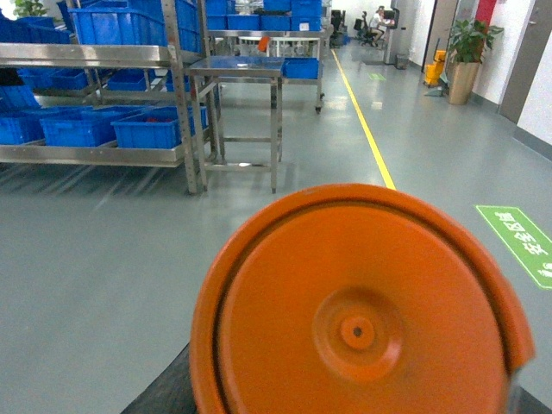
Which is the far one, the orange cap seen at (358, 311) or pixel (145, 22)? Pixel (145, 22)
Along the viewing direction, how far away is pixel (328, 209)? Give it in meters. 0.078 m
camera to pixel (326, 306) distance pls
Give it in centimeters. 8.0 cm
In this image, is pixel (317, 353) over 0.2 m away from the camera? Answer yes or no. No
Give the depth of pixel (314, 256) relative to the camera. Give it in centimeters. 7.9 cm
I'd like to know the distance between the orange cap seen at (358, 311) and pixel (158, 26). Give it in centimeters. 222.1 cm
